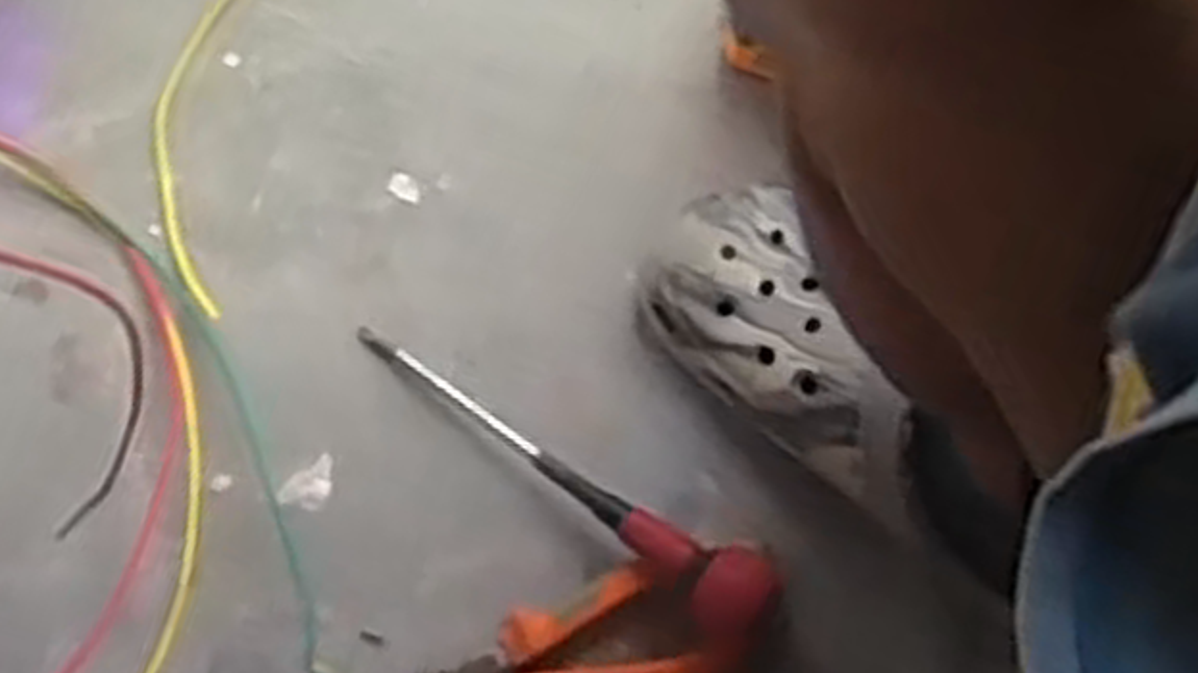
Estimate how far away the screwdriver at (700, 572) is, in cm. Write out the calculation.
Edge pixels: (366, 327), (738, 641)
True size across the view ~ 21.8 cm
Apparent size = sqrt((738 - 366)**2 + (641 - 327)**2) = 487 px
Focal length ~ 1540 px
Distance from the camera = focal length * true size / apparent size = 1540 * 21.8 / 487 = 68.9 cm
